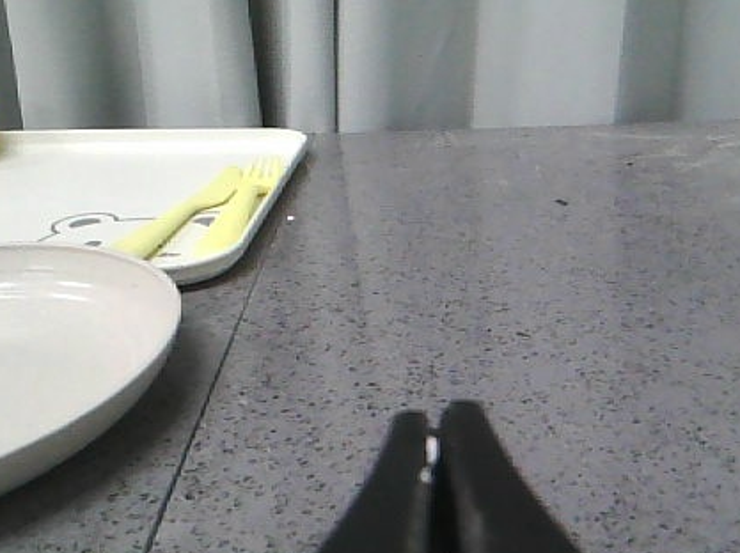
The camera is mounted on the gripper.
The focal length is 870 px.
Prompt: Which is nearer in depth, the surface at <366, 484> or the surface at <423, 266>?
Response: the surface at <366, 484>

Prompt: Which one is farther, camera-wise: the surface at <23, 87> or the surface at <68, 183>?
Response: the surface at <23, 87>

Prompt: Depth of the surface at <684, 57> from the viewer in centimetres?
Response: 71 cm

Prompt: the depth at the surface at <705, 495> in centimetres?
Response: 27 cm

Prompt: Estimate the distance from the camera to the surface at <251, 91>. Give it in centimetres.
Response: 71 cm

